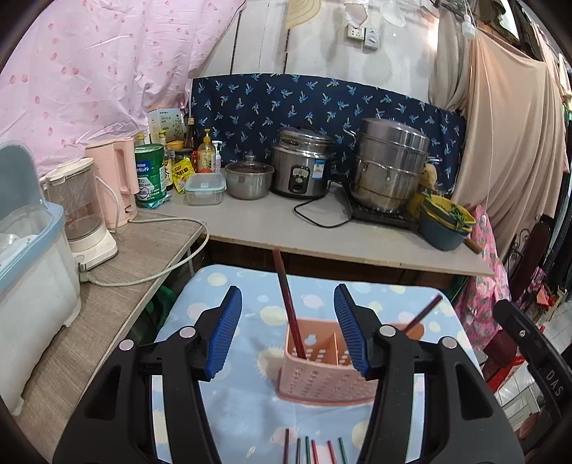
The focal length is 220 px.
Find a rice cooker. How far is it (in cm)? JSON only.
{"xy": [300, 163], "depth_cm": 76.8}
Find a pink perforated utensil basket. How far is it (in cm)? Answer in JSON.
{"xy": [326, 379], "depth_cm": 21.4}
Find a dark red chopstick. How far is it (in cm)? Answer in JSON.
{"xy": [279, 263], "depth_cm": 22.3}
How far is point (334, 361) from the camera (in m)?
0.254
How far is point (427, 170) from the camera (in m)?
0.754
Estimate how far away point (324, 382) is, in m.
0.220
